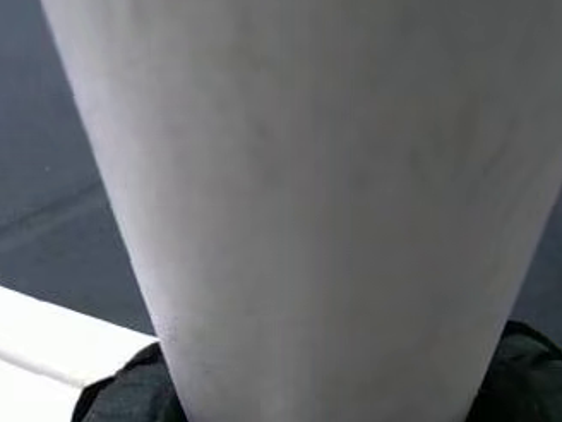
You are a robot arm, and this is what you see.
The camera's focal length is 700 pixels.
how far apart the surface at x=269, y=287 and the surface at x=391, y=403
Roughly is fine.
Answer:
approximately 2 centimeters
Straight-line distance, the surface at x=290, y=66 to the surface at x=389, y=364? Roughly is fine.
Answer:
approximately 3 centimeters
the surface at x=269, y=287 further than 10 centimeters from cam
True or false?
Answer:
false
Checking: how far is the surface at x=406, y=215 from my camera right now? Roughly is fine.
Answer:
approximately 5 centimeters
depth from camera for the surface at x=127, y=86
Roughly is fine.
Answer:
approximately 5 centimeters
